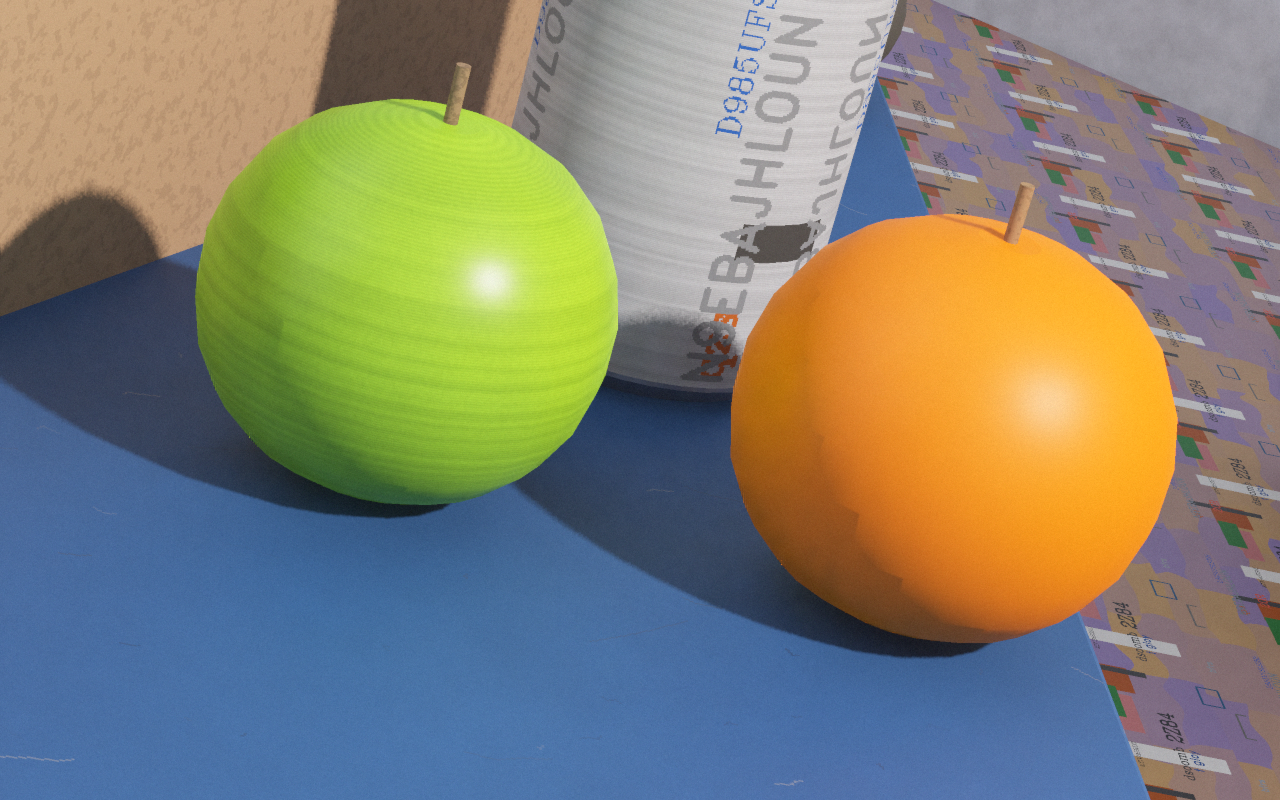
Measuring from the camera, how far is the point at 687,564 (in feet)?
1.846

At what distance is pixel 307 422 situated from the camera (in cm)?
52.6

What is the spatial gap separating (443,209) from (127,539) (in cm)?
7.3

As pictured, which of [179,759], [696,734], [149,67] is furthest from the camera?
[149,67]

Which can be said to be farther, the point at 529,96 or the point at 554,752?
the point at 529,96

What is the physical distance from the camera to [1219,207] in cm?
400.2

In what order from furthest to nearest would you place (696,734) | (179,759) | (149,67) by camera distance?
(149,67) > (696,734) > (179,759)

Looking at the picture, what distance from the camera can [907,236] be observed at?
1.771 feet

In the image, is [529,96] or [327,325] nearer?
[327,325]

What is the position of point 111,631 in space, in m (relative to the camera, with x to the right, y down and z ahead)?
(-0.080, 0.035, 0.491)

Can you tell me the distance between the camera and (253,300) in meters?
0.524

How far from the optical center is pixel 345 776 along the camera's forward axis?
0.469 metres

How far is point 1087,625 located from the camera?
109.32 inches

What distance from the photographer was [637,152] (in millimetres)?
604

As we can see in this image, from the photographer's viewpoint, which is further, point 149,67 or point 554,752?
point 149,67

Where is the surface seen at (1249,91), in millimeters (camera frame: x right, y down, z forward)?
(812, -411, 4325)

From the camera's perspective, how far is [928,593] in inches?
20.84

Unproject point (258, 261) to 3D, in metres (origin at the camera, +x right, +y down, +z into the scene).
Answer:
(-0.062, -0.022, 0.524)

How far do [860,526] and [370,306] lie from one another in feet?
0.284

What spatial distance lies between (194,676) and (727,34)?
174mm

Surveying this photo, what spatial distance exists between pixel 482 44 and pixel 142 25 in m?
0.141

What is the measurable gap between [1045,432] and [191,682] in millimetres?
141

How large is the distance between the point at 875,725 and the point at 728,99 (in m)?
0.133
